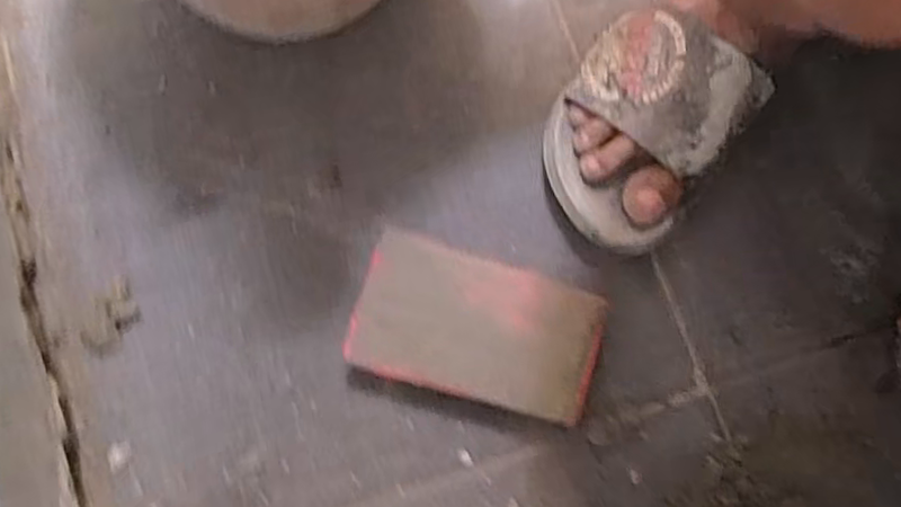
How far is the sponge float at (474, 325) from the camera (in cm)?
46.2
